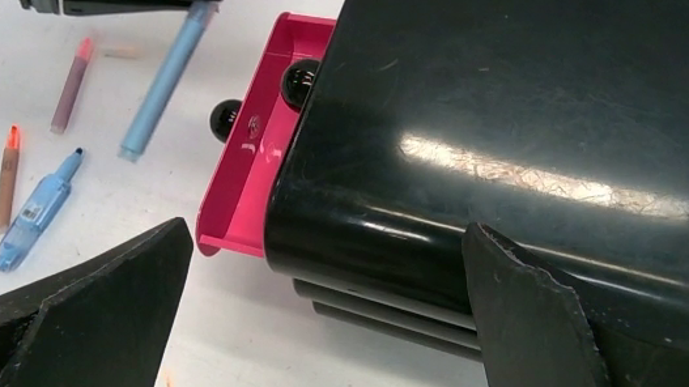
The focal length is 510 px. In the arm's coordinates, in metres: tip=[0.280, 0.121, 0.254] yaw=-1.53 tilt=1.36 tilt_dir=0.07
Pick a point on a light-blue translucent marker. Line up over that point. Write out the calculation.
Light-blue translucent marker: at (51, 192)
Going straight down, the gripper lands at: (382, 352)
Offset right in the picture ≈ -0.276 m
Offset up in the picture ≈ 0.130 m
Picture right, in the arm's axes = (cos(yaw), sin(yaw)) = (cos(-1.53), sin(-1.53)) = (0.041, -0.999)
Picture up, in the arm's axes = (-sin(yaw), cos(yaw)) = (0.999, 0.041)
Move = offset right × picture right + offset up × picture up = -0.276 × (0.041, -0.999) + 0.130 × (0.999, 0.041) = (0.119, 0.281) m
Target = tip + move = (0.280, 0.121) + (0.119, 0.281) = (0.399, 0.402) m
Distance to move = √(0.119² + 0.281²) = 0.305 m
Lined up already (within 0.02 m)? 0.305 ≥ 0.02, so no
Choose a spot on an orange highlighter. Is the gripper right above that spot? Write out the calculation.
Orange highlighter: at (1, 216)
Going straight down, the gripper lands at: (382, 352)
Offset right in the picture ≈ -0.324 m
Offset up in the picture ≈ 0.114 m
Picture right, in the arm's axes = (cos(yaw), sin(yaw)) = (cos(-1.53), sin(-1.53)) = (0.041, -0.999)
Picture up, in the arm's axes = (-sin(yaw), cos(yaw)) = (0.999, 0.041)
Move = offset right × picture right + offset up × picture up = -0.324 × (0.041, -0.999) + 0.114 × (0.999, 0.041) = (0.101, 0.328) m
Target = tip + move = (0.280, 0.121) + (0.101, 0.328) = (0.381, 0.449) m
Distance to move = √(0.101² + 0.328²) = 0.343 m
Lined up (within 0.02 m)? 0.343 ≥ 0.02, so no
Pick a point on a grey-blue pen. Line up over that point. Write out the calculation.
Grey-blue pen: at (173, 66)
Going straight down, the gripper lands at: (382, 352)
Offset right in the picture ≈ -0.091 m
Offset up in the picture ≈ 0.116 m
Picture right, in the arm's axes = (cos(yaw), sin(yaw)) = (cos(-1.53), sin(-1.53)) = (0.041, -0.999)
Picture up, in the arm's axes = (-sin(yaw), cos(yaw)) = (0.999, 0.041)
Move = offset right × picture right + offset up × picture up = -0.091 × (0.041, -0.999) + 0.116 × (0.999, 0.041) = (0.112, 0.096) m
Target = tip + move = (0.280, 0.121) + (0.112, 0.096) = (0.392, 0.217) m
Distance to move = √(0.112² + 0.096²) = 0.148 m
Lined up already (within 0.02 m)? 0.148 ≥ 0.02, so no
